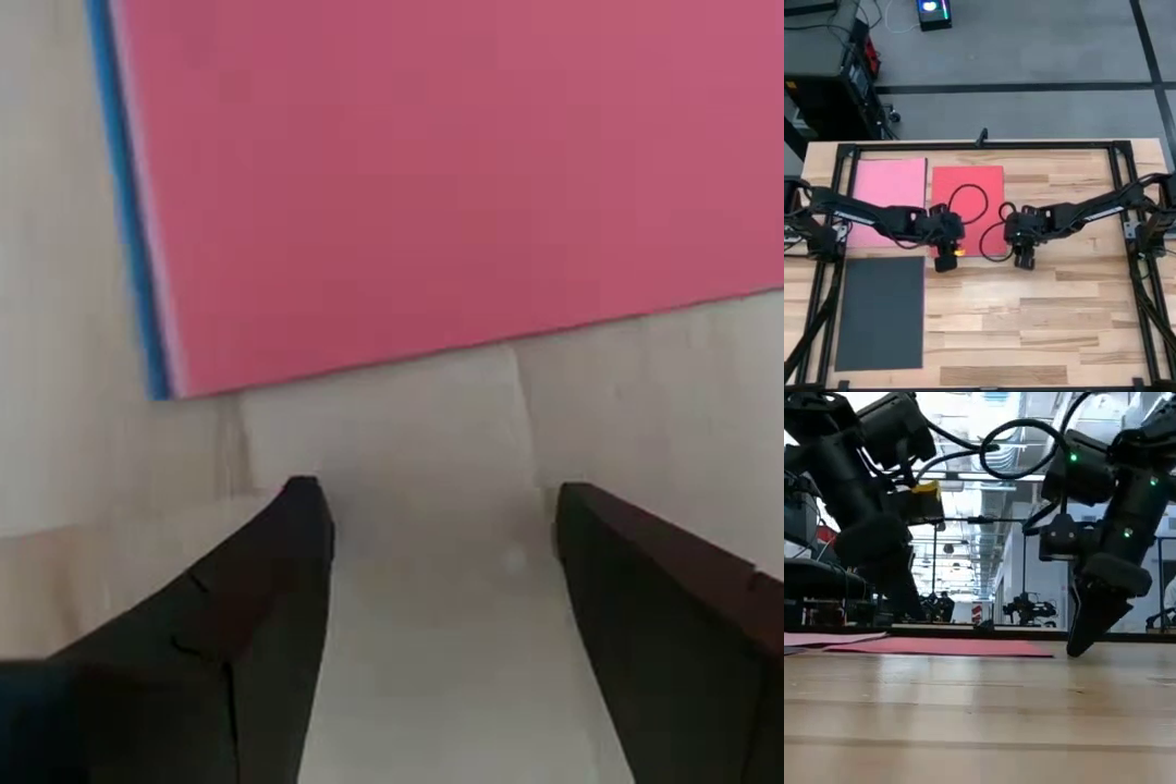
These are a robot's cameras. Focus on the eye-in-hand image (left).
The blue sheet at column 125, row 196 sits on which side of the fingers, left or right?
Left.
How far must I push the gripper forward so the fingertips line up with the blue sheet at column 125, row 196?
21 millimeters.
